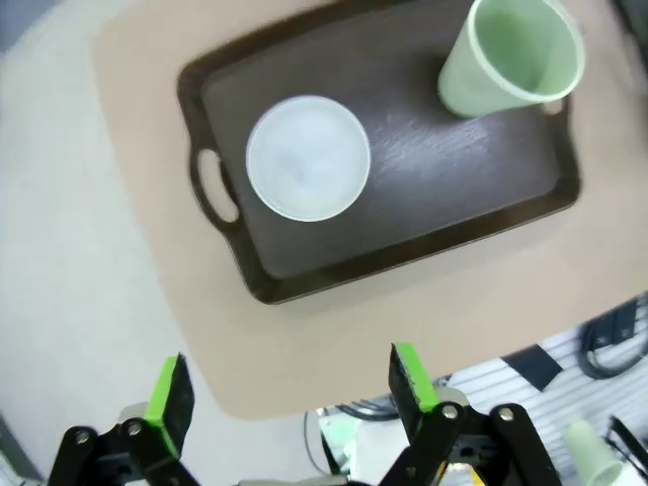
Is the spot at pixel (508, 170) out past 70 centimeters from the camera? No.
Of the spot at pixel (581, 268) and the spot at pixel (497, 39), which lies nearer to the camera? spot at pixel (497, 39)
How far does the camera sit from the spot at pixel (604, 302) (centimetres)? 37.1
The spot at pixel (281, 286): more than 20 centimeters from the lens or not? Yes.
